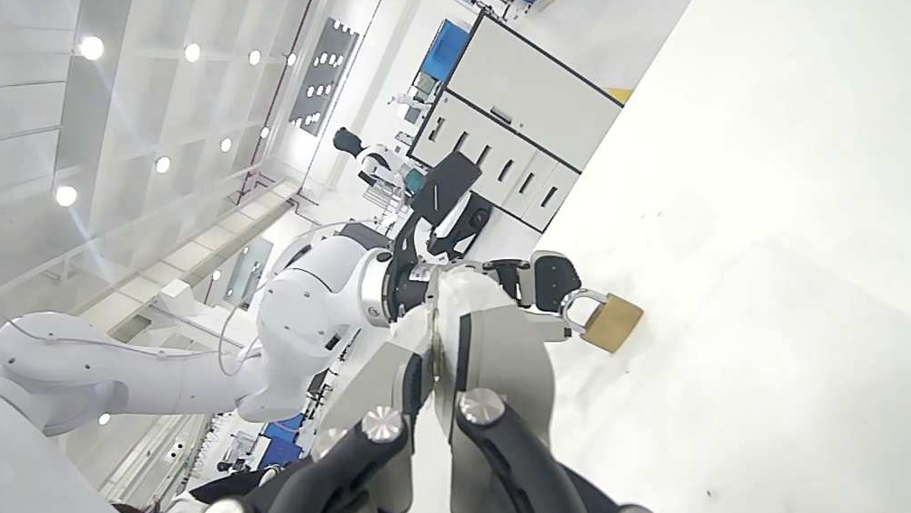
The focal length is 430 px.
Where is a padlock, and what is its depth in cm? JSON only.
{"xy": [614, 321], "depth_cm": 35.3}
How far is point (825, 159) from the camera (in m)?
0.246
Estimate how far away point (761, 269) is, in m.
0.259
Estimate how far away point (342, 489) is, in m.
0.078
